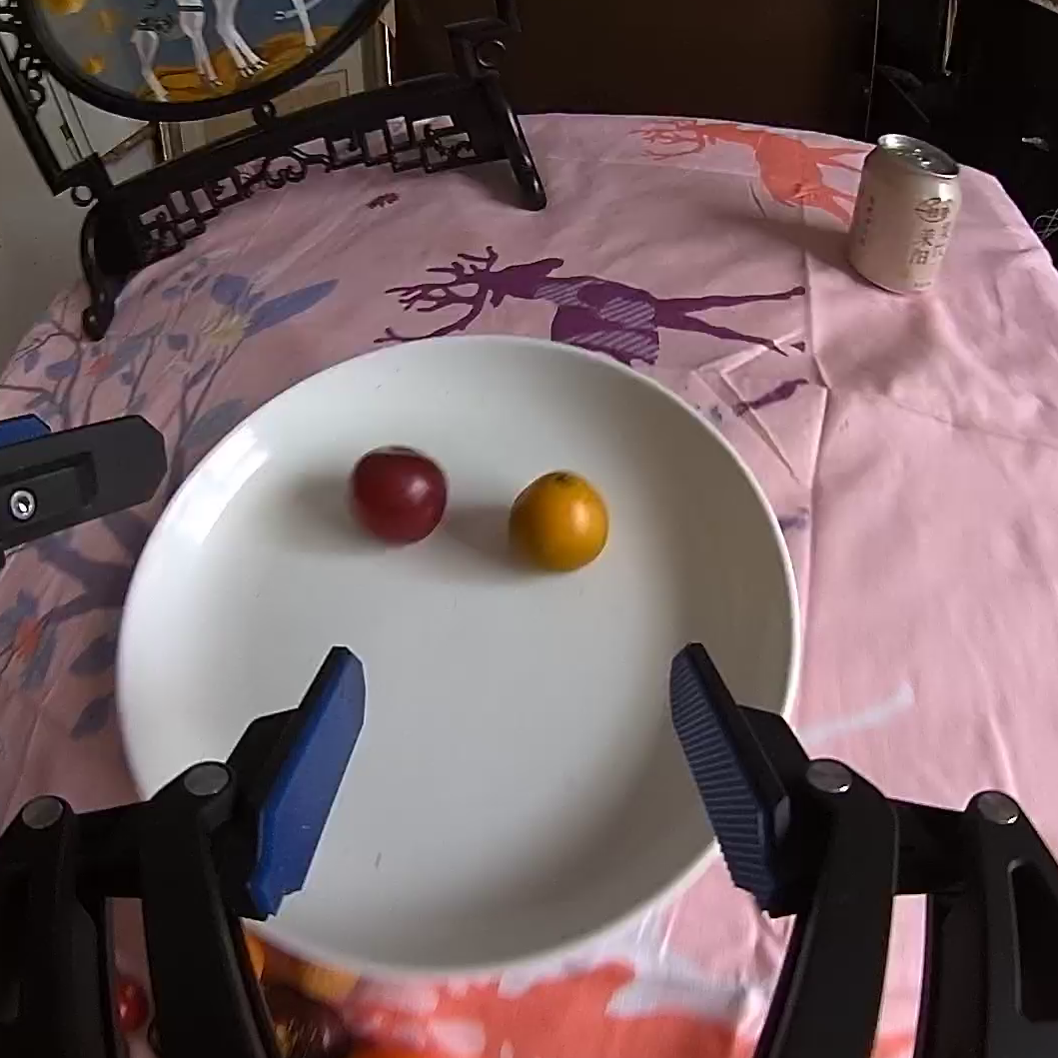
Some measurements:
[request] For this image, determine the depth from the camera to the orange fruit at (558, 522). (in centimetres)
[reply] 21.6 cm
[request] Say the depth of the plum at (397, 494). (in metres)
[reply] 0.228 m
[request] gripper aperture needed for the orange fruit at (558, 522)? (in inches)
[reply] 1.4 in
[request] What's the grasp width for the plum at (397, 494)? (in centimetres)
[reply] 3.8 cm
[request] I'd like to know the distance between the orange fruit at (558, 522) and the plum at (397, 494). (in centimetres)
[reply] 6.2 cm
